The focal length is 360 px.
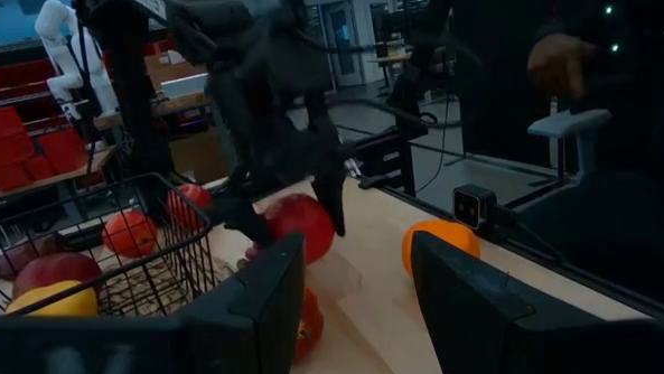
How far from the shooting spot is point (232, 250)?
1.831 feet

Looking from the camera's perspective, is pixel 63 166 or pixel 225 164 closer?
pixel 63 166

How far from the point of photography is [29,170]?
200.5 cm

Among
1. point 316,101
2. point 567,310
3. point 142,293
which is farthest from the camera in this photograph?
point 142,293

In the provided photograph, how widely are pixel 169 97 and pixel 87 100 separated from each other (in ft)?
1.60

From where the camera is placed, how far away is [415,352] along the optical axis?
1.045 ft

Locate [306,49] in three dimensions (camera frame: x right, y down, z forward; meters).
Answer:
(-0.023, -0.123, 0.323)

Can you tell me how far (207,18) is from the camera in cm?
33.2

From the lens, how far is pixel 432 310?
91 mm

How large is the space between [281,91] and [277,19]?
70 mm

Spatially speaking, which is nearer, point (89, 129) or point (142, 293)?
point (142, 293)

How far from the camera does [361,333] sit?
13.73 inches

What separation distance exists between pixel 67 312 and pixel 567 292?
477mm

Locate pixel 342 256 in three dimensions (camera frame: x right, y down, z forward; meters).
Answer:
(0.013, 0.092, 0.480)

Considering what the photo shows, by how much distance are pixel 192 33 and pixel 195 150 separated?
9.104ft

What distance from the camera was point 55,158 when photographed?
2062 mm

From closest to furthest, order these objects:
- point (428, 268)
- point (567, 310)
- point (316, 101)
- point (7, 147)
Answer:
1. point (567, 310)
2. point (428, 268)
3. point (316, 101)
4. point (7, 147)

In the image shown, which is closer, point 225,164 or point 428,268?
point 428,268

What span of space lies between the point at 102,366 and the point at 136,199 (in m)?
0.71

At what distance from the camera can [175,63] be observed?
2763mm

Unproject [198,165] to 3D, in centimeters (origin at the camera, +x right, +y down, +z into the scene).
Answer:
(-109.3, -17.9, 296.8)

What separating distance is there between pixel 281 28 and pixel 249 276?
0.943ft

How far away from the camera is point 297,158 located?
1.056ft
